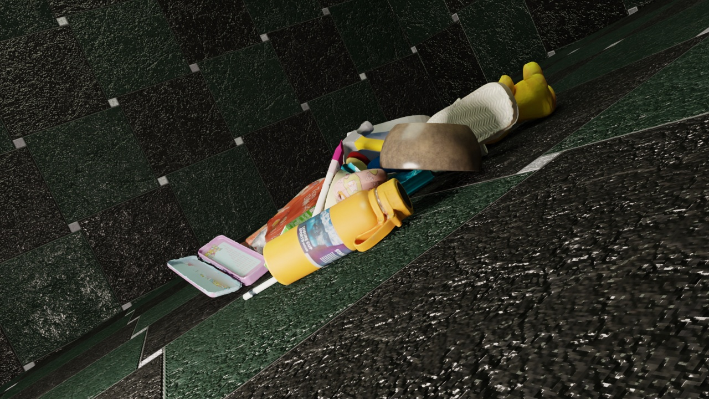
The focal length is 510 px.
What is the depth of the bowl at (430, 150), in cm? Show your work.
Edge pixels: (381, 147), (481, 151)
Physical span parallel to the image plane: about 16.1 cm
Span in the image = sqrt((481 - 381)^2 + (151 - 147)^2) = 100 px
Distance = focal length * physical span / span in the image = 510 * 16.1 / 100 = 82.1 cm
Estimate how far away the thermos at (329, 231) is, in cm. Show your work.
Edge pixels: (270, 271), (408, 195)
Physical span parallel to the image plane: about 23.8 cm
Span in the image = sqrt((408 - 270)^2 + (271 - 195)^2) = 158 px
Distance = focal length * physical span / span in the image = 510 * 23.8 / 158 = 76.8 cm
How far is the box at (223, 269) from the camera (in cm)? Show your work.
Edge pixels: (167, 263), (267, 270)
Physical span parallel to the image plane: about 21.5 cm
Span in the image = sqrt((267 - 167)^2 + (270 - 263)^2) = 100 px
Distance = focal length * physical span / span in the image = 510 * 21.5 / 100 = 109.7 cm
